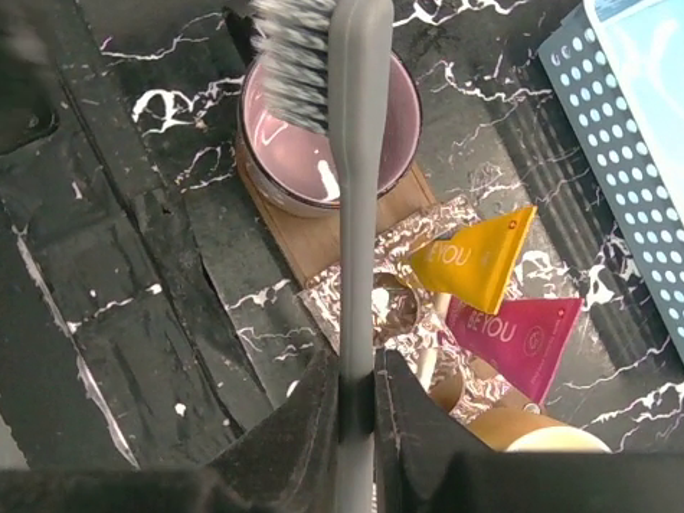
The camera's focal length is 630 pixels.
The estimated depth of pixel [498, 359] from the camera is 28.1cm.
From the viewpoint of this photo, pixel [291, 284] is 40.9cm away.
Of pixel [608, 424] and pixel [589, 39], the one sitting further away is pixel [608, 424].
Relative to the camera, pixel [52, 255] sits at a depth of 39.0cm.
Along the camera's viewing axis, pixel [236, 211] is 40.6cm out.
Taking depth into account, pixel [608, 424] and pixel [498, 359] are 21.3cm apart.
